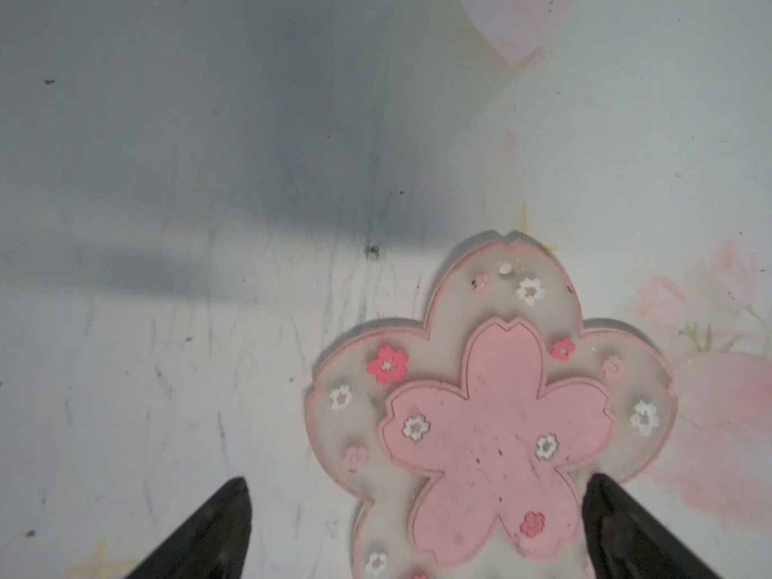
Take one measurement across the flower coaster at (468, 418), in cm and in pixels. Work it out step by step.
Real size ≈ 14.5 cm
Opposite edges: (352, 543), (635, 333)
Apparent size = √((635 - 352)² + (543 - 333)²) = 352 px
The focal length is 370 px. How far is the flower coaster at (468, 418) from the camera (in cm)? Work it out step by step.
Distance from the camera = focal length · real size / apparent size = 370 · 14.5 / 352 = 15.2 cm
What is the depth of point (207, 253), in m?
0.138
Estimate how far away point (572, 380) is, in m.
0.161
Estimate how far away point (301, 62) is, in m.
0.138
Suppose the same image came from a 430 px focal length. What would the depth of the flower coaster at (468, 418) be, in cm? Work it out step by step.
Distance from the camera = focal length · real size / apparent size = 430 · 14.5 / 352 = 17.7 cm
